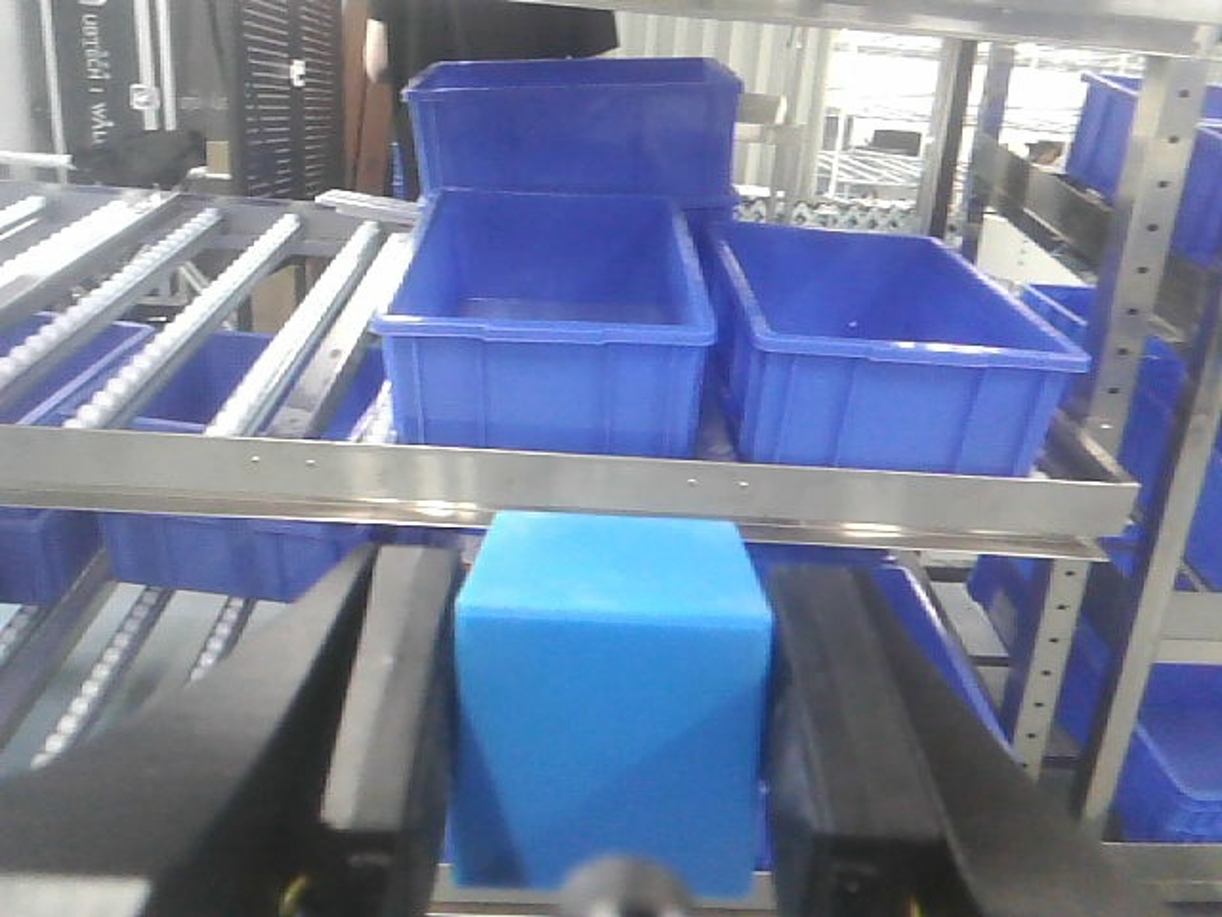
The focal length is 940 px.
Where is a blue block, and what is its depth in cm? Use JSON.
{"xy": [613, 635], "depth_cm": 9.5}
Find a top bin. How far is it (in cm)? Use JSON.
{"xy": [604, 125], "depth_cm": 140.2}
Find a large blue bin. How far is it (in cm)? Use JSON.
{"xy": [48, 545], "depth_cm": 148.8}
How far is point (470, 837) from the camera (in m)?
0.104
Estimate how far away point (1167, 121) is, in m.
1.017
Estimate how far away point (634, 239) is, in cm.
144.9
